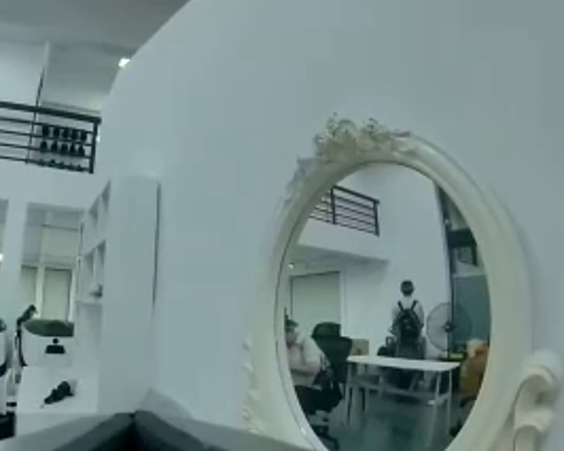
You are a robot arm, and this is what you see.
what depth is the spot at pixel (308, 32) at Roughly 84.1 cm.
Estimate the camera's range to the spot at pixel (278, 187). Roughly 85.8 cm.
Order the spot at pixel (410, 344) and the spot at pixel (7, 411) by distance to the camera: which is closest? The spot at pixel (410, 344).
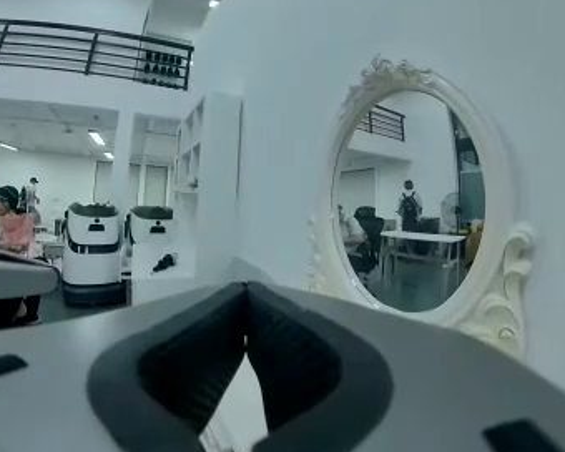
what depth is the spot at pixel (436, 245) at Roughly 55.9 cm.
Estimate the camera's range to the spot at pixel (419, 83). Roughly 49.7 cm.
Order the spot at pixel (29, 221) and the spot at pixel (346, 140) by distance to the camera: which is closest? The spot at pixel (346, 140).
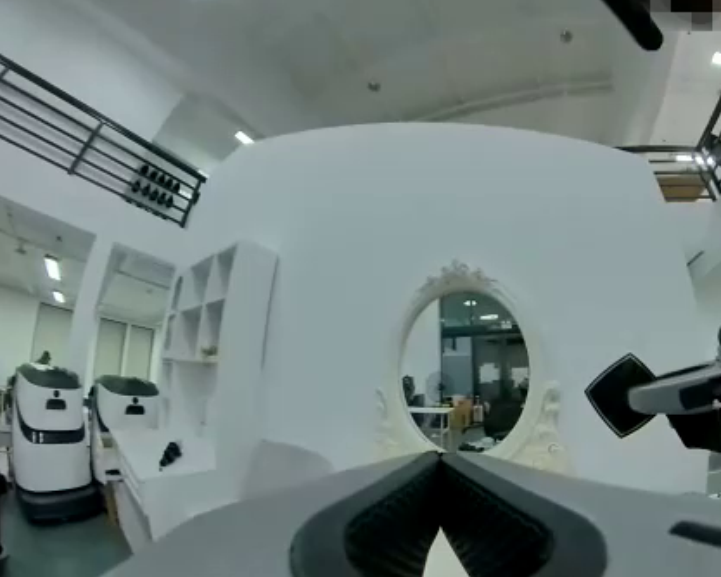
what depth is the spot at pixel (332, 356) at Roughly 112.3 cm.
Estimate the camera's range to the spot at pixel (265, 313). Roughly 148.9 cm.
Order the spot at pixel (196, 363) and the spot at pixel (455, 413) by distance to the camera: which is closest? The spot at pixel (455, 413).
